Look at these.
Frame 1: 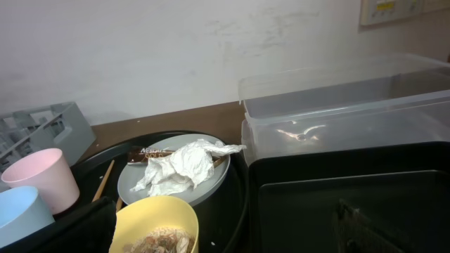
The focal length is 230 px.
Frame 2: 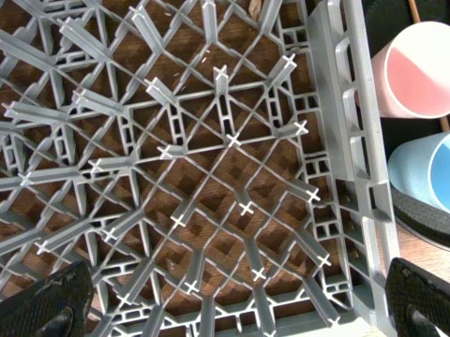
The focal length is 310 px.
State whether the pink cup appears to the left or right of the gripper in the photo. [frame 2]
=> Right
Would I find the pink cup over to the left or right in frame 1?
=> Left
